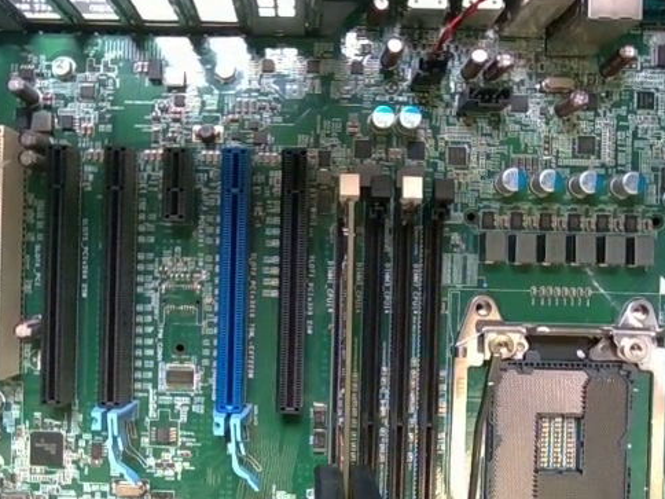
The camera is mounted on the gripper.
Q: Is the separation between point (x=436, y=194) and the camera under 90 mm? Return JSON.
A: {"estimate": false}
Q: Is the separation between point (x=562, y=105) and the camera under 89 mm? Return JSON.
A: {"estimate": false}
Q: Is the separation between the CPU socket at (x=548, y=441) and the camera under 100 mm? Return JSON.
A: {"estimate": false}
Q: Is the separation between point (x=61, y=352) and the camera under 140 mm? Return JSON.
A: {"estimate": false}
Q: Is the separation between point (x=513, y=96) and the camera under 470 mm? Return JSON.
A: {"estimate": true}
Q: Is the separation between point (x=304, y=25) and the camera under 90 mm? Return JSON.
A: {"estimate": false}
